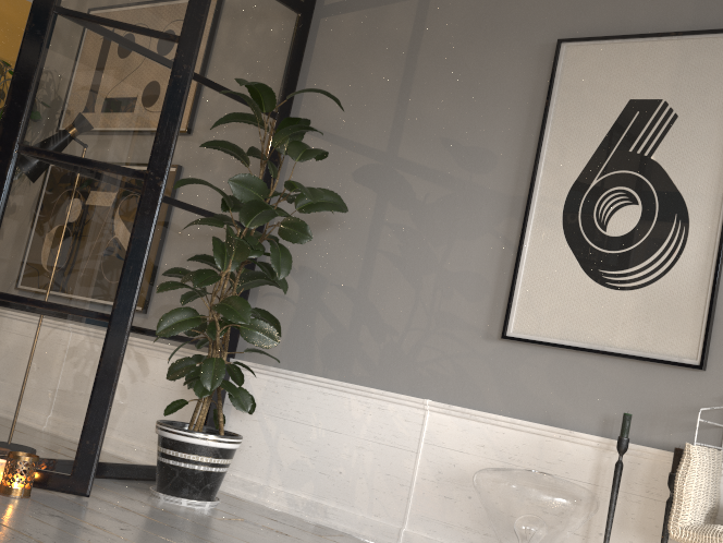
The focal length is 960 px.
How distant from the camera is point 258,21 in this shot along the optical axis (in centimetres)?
460

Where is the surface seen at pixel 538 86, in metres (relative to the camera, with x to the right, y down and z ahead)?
(0.73, -0.76, 3.90)

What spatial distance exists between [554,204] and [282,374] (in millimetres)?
1509

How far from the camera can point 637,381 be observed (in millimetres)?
3367

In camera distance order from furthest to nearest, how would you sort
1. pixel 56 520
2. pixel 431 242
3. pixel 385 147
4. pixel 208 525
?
1. pixel 385 147
2. pixel 431 242
3. pixel 208 525
4. pixel 56 520

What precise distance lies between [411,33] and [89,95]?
4.88 ft

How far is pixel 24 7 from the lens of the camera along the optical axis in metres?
6.56

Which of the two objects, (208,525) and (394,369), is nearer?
(208,525)

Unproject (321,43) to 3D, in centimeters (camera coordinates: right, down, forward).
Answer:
(-20, -113, 477)

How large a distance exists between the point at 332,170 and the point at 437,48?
748mm

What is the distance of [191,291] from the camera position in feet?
13.6

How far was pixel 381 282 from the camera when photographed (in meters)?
4.20

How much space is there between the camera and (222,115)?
4.49m

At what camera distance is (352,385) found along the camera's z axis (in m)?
4.14

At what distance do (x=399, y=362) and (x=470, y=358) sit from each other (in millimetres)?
355

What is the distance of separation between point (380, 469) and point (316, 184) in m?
1.39

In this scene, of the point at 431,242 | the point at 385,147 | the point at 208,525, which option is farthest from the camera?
the point at 385,147

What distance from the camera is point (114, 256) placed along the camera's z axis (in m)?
3.70

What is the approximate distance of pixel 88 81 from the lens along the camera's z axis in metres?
3.75

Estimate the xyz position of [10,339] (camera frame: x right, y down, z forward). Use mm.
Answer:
(-1286, 249, 3640)

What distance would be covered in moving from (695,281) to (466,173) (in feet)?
3.70

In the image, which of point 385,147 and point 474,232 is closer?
point 474,232

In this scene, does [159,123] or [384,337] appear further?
[384,337]
